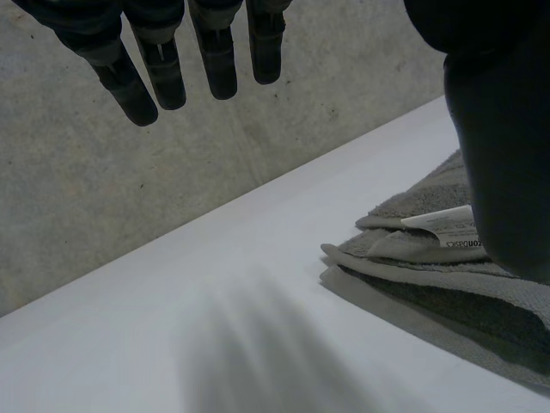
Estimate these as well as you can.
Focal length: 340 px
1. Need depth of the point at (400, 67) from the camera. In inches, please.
30.6 inches
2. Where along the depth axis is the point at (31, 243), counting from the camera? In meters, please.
0.568 meters
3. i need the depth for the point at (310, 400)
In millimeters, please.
180 millimeters
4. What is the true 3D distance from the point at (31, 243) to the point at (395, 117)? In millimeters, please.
788 millimeters
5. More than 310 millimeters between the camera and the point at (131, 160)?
yes
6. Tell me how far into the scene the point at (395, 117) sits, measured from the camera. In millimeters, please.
798 millimeters
